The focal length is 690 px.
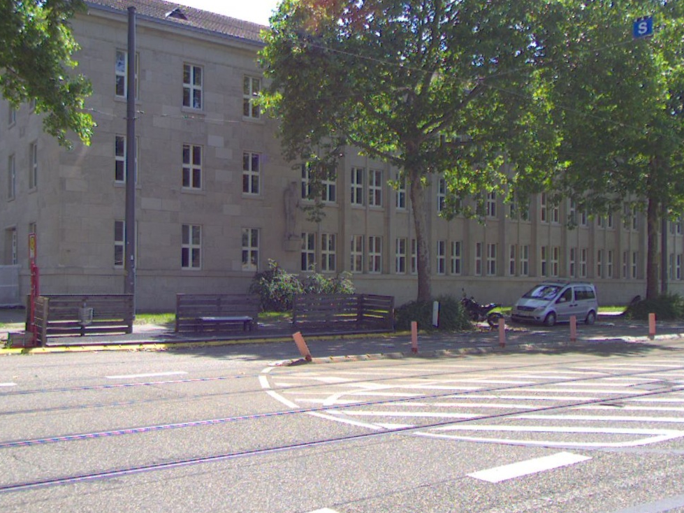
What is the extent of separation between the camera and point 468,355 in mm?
14171

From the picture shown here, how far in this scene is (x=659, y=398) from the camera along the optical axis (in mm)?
9367

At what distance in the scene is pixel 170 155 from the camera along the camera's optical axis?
1178 inches

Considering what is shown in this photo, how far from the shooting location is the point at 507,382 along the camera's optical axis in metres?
10.4

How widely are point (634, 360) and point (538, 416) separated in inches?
274

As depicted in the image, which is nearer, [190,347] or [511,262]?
[190,347]

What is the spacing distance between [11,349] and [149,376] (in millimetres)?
6664

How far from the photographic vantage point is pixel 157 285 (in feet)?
96.0

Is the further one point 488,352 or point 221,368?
point 488,352

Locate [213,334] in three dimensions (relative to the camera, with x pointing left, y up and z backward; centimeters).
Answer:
(366, -213, -1921)

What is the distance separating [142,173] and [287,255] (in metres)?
8.59

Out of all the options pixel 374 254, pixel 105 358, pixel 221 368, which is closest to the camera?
pixel 221 368

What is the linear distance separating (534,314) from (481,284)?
1411 cm

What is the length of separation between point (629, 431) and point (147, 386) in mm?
5716

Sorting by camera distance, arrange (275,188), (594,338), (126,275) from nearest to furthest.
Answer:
1. (594,338)
2. (126,275)
3. (275,188)

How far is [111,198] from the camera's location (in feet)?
91.9

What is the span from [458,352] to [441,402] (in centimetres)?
619

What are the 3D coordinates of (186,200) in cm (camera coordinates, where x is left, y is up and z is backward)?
(703, 246, -3042)

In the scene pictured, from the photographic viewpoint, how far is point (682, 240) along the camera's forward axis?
201 feet

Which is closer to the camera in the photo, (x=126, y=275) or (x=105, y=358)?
(x=105, y=358)

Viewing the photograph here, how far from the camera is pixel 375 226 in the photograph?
38846 mm

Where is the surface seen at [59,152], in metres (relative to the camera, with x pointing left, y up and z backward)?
(11.40, 4.09, -26.52)

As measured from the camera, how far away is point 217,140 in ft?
104
